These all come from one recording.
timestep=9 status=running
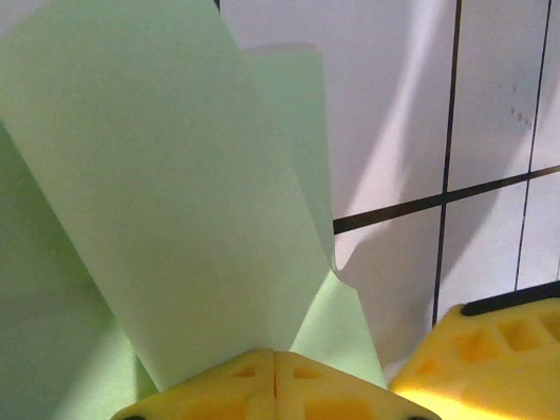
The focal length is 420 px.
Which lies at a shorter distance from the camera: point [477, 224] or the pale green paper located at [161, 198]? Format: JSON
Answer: {"result": "pale green paper located at [161, 198]"}
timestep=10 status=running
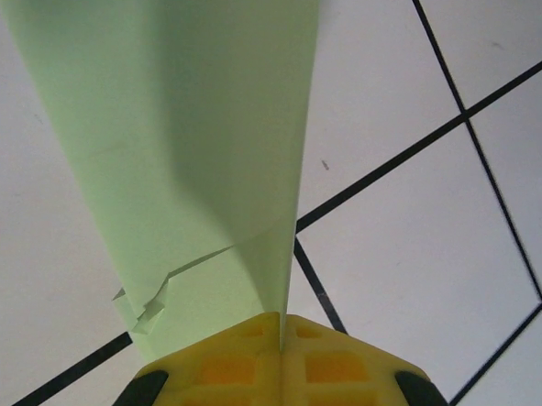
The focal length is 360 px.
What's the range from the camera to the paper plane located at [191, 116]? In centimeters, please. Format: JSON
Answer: {"result_cm": 11.5}
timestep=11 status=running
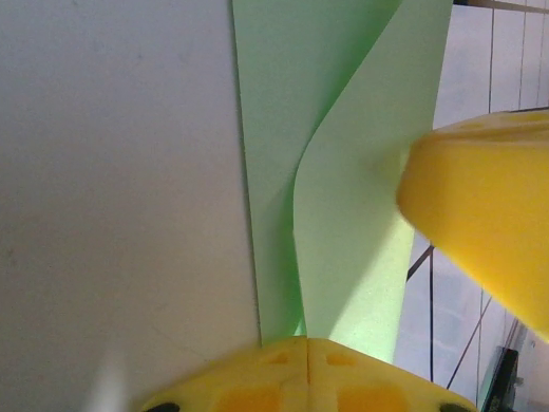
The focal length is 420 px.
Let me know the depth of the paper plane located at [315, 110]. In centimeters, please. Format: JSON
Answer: {"result_cm": 9.9}
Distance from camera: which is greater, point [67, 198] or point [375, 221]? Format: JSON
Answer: {"result": "point [375, 221]"}
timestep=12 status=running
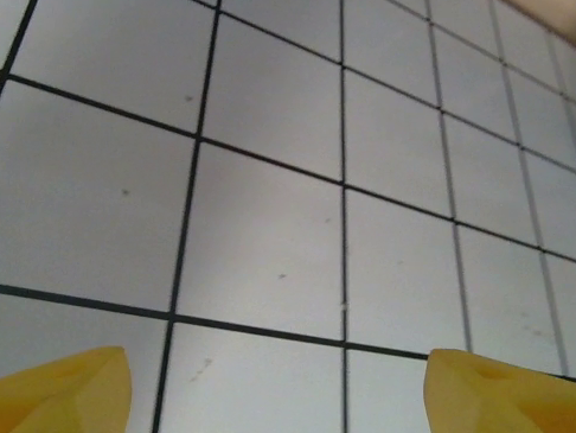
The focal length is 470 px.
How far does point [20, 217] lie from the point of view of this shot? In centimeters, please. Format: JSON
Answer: {"result_cm": 20.0}
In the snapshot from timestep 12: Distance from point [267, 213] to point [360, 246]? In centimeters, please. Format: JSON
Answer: {"result_cm": 6.5}
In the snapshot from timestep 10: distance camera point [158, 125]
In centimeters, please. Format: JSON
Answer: {"result_cm": 11.1}
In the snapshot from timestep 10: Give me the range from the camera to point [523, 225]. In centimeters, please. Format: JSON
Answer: {"result_cm": 17.2}
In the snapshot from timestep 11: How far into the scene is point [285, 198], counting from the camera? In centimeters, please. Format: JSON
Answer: {"result_cm": 9.4}
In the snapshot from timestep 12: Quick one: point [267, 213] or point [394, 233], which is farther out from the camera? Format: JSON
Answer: {"result": "point [394, 233]"}
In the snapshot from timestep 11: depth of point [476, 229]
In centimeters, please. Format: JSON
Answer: {"result_cm": 7.0}
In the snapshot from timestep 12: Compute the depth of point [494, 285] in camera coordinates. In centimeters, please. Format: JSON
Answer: {"result_cm": 34.7}
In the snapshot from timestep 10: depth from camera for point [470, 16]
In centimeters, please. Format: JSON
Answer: {"result_cm": 16.4}
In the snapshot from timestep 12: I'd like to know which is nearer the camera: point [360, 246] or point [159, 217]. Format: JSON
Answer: {"result": "point [159, 217]"}
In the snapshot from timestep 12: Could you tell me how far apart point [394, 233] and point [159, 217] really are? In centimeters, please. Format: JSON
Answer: {"result_cm": 15.6}
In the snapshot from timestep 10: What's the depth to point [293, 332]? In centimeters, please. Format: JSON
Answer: {"result_cm": 8.0}
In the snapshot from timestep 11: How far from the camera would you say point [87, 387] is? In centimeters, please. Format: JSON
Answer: {"result_cm": 6.2}
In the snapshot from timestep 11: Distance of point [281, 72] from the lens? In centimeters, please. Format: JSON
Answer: {"result_cm": 8.8}
